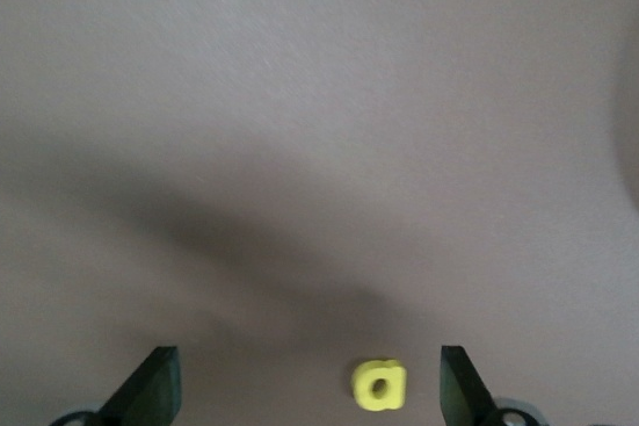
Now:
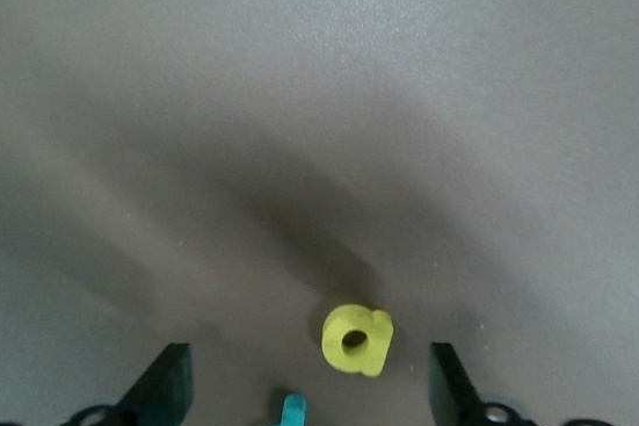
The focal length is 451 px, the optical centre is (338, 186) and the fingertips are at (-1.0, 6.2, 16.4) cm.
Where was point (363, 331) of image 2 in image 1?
[383, 377]
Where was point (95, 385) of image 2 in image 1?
out of view
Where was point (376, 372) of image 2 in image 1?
[400, 404]
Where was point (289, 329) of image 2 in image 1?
[328, 391]
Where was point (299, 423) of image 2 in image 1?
out of view
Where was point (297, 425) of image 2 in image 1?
out of view
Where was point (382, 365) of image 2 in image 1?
[403, 398]
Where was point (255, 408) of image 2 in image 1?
out of view
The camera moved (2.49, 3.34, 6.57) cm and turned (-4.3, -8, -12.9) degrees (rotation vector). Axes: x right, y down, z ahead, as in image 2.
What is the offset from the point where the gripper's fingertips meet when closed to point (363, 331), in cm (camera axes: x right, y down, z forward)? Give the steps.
Match in image 1: (383, 377)
Lens distortion: small
With the camera's turn undone = (383, 377) rotated by (4.3, 8, 12.9) degrees = (405, 353)
Disparity in x = 405 - 363 = 42 px
Pixels from centre = 405 - 338 = 67 px
Depth = (focal length × move right - pixels from centre × move ahead) / disparity = (451 × 2.49 - 67 × 6.57) / 42 = (1122.99 - 440.19) / 42 = 682.8 / 42 = 16.3 cm
Right of the camera = (x - centre x) × depth / focal length = (363 - 338) × 16.3 / 451 = 0.9 cm
Down from the camera = (y - centre y) × depth / focal length = (331 - 186) × 16.3 / 451 = 5.2 cm
From the fingertips = (right, down, depth) - fingertips = (0.9, 5.2, 16.3) - (-1.0, 6.2, 16.4) = (1.9, -1.0, -0.1) cm
Would closing now pinch that exact spot? yes
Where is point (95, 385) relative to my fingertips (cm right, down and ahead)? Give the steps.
Match in image 1: out of view, so can't triangulate
Depth ≈ 17.9 cm
Right of the camera ≈ -9.8 cm
Down from the camera ≈ 8.0 cm
From the fingertips = (right, down, depth) - fingertips = (-9.8, 8.0, 17.9) - (-1.0, 6.2, 16.4) = (-8.8, 1.8, 1.5) cm
Would closing now pinch that exact spot? no
